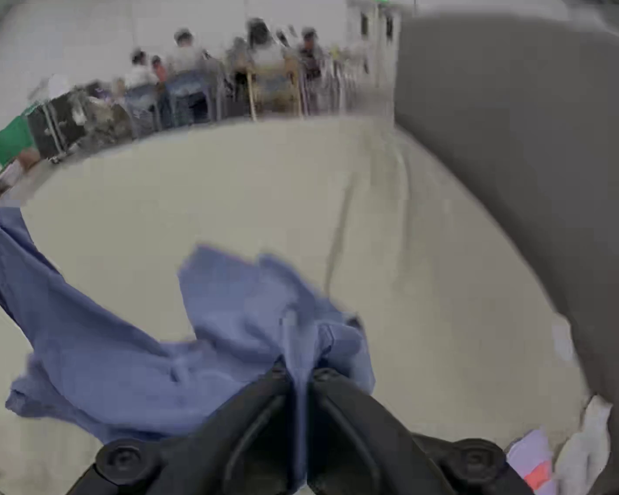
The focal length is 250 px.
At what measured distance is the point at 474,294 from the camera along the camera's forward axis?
0.392 meters

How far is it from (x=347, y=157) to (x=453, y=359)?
687 millimetres

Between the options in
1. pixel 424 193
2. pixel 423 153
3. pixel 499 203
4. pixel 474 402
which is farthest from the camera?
pixel 423 153

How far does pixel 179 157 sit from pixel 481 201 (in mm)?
1027

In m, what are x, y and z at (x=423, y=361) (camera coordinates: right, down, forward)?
(0.164, 0.160, 0.308)

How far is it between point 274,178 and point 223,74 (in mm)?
3036

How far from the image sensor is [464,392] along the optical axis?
266 millimetres

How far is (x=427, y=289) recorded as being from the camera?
40.2 cm

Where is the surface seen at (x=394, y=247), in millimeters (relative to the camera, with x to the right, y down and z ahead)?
(170, -2, 479)

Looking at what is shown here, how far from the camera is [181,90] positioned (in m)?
2.269

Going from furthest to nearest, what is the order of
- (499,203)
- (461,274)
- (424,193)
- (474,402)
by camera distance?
(424,193) > (499,203) > (461,274) > (474,402)

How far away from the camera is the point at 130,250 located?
0.457m

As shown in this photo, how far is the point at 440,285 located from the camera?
407 mm

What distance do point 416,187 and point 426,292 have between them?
0.380m

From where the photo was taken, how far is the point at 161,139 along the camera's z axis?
108.5 cm

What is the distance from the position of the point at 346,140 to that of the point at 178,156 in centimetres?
67.5

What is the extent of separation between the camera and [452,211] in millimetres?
584

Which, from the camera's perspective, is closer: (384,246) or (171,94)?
(384,246)

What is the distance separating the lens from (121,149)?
105.1 centimetres

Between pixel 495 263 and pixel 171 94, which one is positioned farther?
pixel 171 94

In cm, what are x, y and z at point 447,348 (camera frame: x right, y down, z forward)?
(21.1, 15.1, 32.0)

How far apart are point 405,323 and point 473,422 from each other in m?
0.186

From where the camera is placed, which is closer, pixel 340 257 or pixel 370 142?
pixel 340 257
